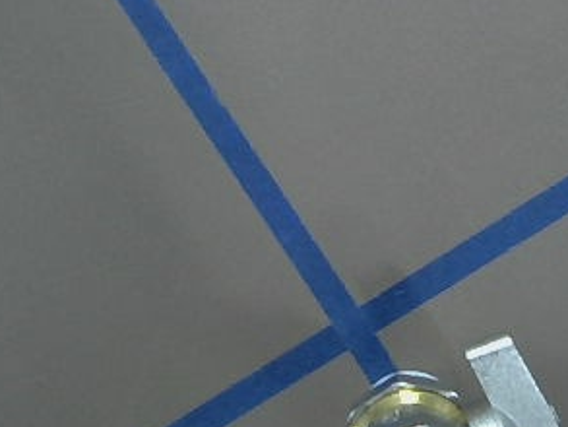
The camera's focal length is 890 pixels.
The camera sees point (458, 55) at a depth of 275mm.
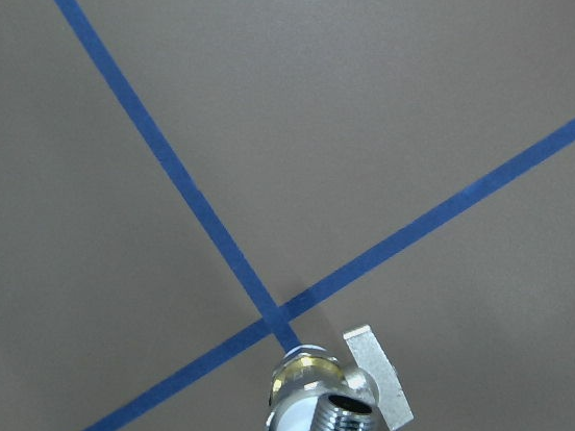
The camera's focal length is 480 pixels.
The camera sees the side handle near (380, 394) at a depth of 206mm.
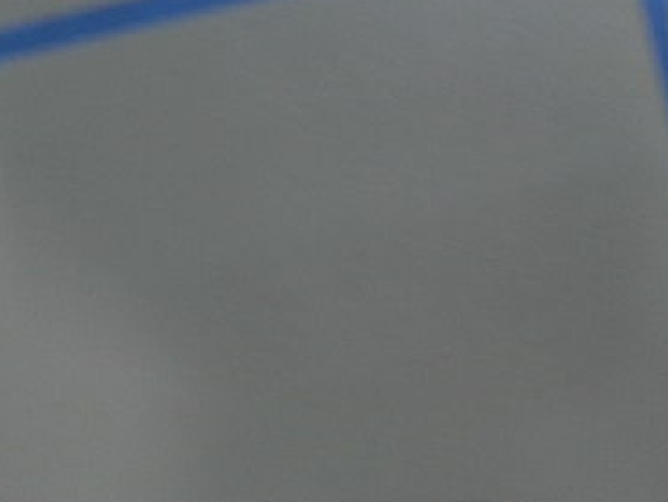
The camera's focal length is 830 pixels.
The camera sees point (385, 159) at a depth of 267mm.
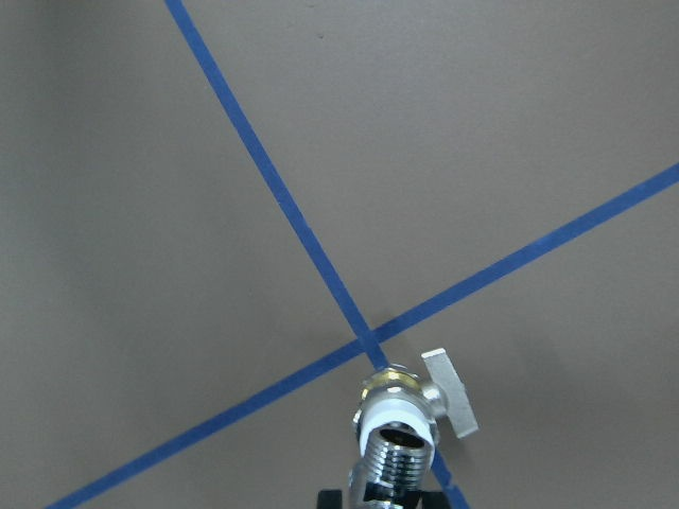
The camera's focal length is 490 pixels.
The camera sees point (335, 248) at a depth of 317mm.
